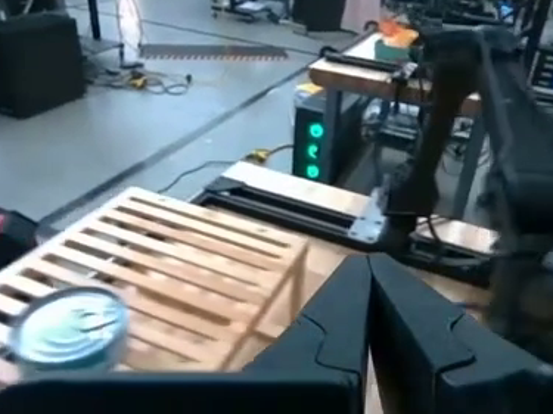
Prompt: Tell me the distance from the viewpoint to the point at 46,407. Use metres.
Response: around 0.04 metres

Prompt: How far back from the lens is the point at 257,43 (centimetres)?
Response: around 516 centimetres

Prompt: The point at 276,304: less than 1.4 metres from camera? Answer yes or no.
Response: yes

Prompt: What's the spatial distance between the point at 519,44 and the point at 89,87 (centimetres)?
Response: around 387 centimetres

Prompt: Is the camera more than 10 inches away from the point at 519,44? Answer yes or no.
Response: yes

